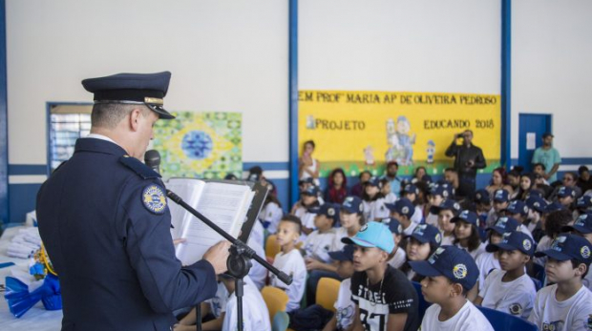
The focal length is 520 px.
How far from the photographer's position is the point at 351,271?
12.0ft

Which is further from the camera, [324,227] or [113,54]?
[113,54]

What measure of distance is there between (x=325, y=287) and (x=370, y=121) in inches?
244

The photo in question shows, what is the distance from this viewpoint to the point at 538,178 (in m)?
7.98

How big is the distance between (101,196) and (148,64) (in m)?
7.45

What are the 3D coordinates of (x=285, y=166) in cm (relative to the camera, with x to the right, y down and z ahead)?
(-17, 2, 901)

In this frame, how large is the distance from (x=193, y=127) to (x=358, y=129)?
2.92 m

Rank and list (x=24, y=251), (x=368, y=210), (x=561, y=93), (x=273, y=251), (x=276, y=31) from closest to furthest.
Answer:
(x=24, y=251) < (x=273, y=251) < (x=368, y=210) < (x=276, y=31) < (x=561, y=93)

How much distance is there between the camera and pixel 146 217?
1.39 m

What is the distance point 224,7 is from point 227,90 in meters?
1.39

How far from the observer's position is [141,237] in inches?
54.0

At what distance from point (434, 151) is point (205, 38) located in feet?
15.2

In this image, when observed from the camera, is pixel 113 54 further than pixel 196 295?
Yes

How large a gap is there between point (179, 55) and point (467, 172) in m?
5.42

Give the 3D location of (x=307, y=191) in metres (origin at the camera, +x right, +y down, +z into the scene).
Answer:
(0.16, 0.34, 6.82)

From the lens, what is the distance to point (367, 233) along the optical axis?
9.87 feet

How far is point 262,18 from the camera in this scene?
29.0ft

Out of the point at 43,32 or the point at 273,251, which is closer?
the point at 273,251

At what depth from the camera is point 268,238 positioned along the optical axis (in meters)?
5.25

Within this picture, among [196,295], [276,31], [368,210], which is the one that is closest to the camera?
[196,295]

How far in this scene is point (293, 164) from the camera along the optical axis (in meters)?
8.91

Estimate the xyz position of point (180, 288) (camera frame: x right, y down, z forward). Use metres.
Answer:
(-0.31, 0.34, 1.42)

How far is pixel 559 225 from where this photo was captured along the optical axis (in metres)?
4.28
